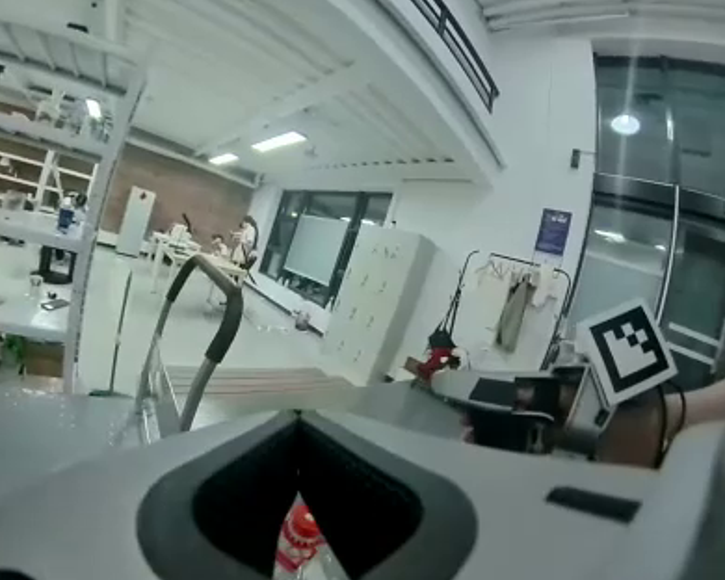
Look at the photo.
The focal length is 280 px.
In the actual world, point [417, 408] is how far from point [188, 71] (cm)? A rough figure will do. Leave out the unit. 416
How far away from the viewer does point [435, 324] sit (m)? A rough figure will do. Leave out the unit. 3.34
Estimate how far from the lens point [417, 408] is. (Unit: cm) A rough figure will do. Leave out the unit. 237
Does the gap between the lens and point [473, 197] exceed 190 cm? yep
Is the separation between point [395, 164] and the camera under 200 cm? nope
